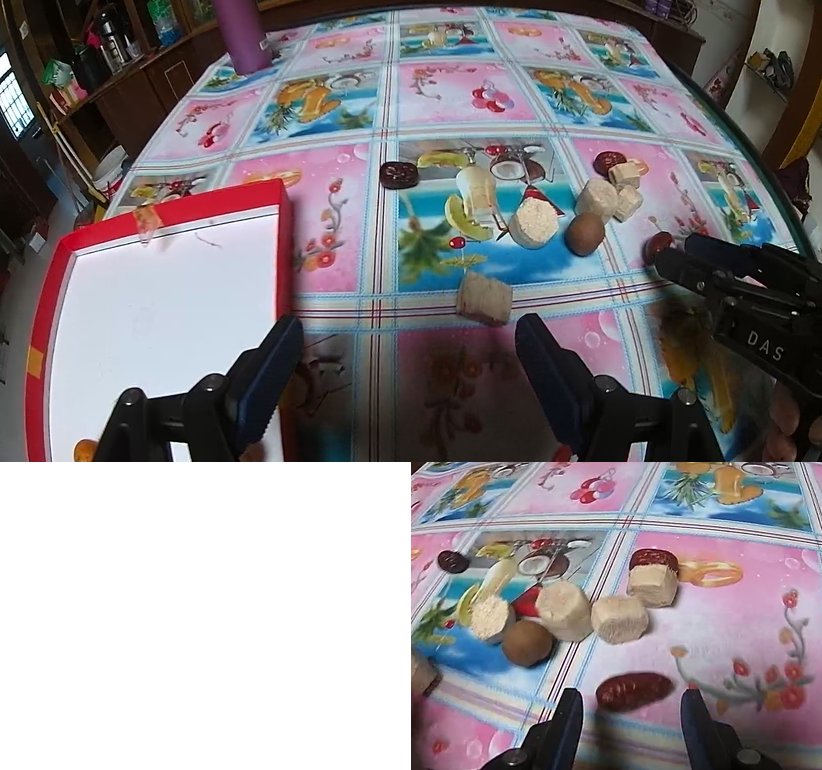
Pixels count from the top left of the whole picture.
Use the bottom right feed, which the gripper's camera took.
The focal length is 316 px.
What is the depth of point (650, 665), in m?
0.15
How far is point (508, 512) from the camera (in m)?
0.27
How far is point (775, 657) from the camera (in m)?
0.14
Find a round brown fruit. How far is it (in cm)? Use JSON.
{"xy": [528, 646], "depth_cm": 14.9}
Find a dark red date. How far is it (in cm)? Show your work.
Position in the image: (620, 689)
Opposite edges: (596, 700), (673, 682)
Size in the image = √((673 − 596)² + (700 − 682)²) = 79 px
Real size ≈ 3.5 cm
Distance = focal length × real size ÷ size in the image = 316 × 3.5 ÷ 79 = 14.0 cm
